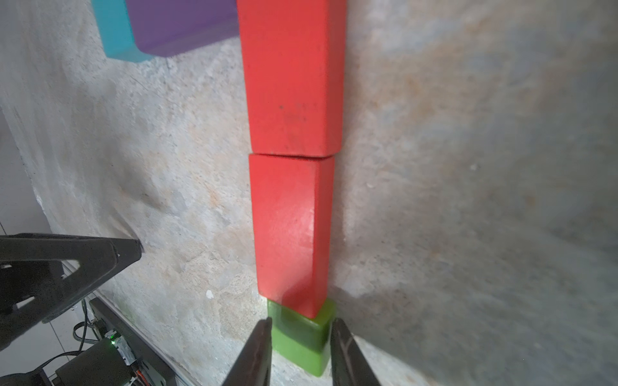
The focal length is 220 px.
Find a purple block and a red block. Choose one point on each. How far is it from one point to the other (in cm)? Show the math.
Purple block: at (174, 26), depth ≈ 8.0 cm
Red block: at (290, 182), depth ≈ 7.3 cm
Difference in the image plane ≈ 6.9 cm
Depth difference = 8.0 − 7.3 = 0.7 cm
Distance = √(difference in the image plane² + depth difference²) = √(6.9² + 0.7²) = 6.9 cm
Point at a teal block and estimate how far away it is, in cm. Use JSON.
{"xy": [114, 30], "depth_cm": 9.7}
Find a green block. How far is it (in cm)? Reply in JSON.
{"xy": [301, 335], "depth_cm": 9.4}
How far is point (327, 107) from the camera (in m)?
0.061
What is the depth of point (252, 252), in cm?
12.1
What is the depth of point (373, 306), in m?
0.090
